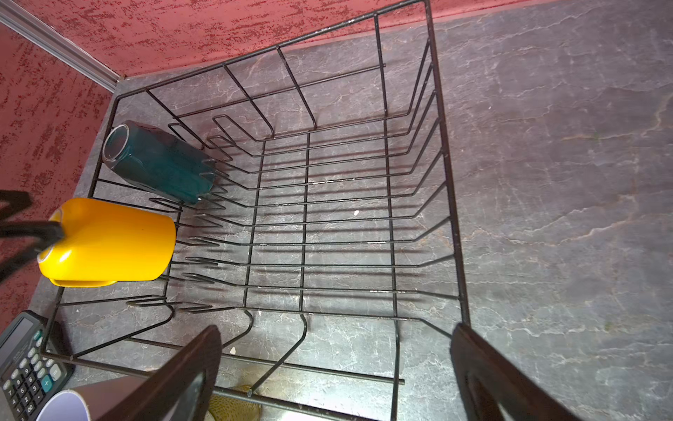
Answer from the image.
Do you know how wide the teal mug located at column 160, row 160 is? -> Somewhere near 7.6 cm.
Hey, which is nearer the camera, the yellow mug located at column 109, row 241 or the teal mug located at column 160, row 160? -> Closer: the yellow mug
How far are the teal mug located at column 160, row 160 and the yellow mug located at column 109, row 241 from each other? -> Approximately 10.3 cm.
